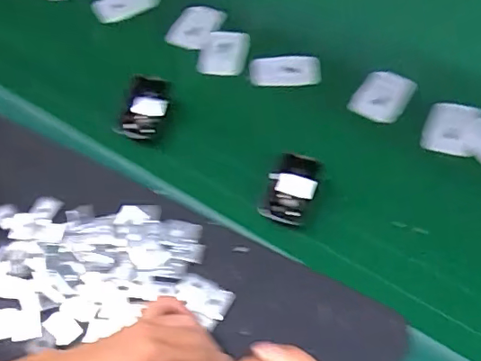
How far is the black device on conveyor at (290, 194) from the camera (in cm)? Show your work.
Endpoints: (301, 155), (281, 223)
True span ≈ 7.2 cm
Span in the image = sqrt((301 - 281)^2 + (223 - 155)^2) = 71 px
Focal length ≈ 520 px
Distance from the camera = focal length * true span / span in the image = 520 * 7.2 / 71 = 52.7 cm
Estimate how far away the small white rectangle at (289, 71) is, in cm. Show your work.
Endpoints: (248, 71), (320, 71)
True span ≈ 8.6 cm
Span in the image = 320 - 248 = 72 px
Distance from the camera = focal length * true span / span in the image = 520 * 8.6 / 72 = 62.1 cm
